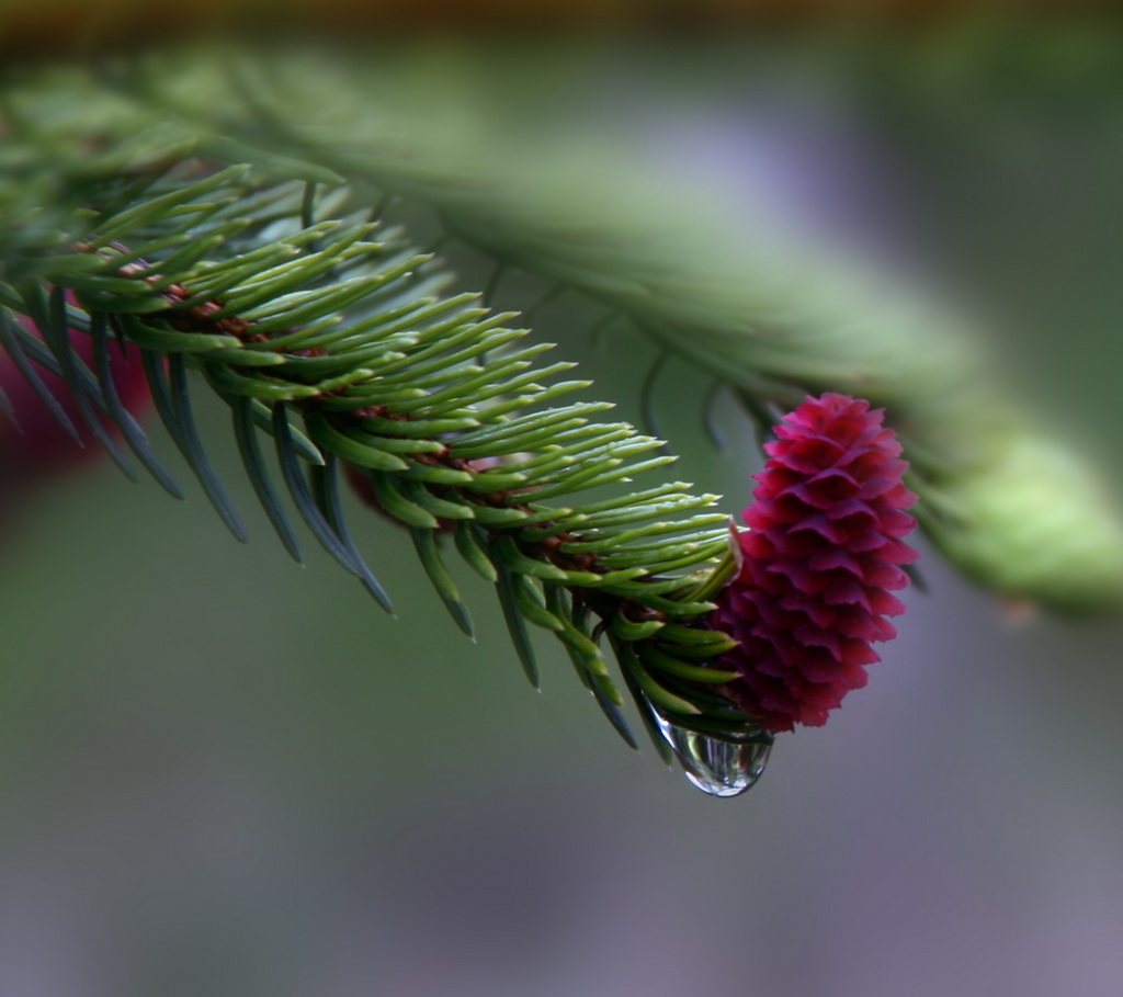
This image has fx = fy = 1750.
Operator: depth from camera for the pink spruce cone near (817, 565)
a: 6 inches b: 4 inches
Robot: b
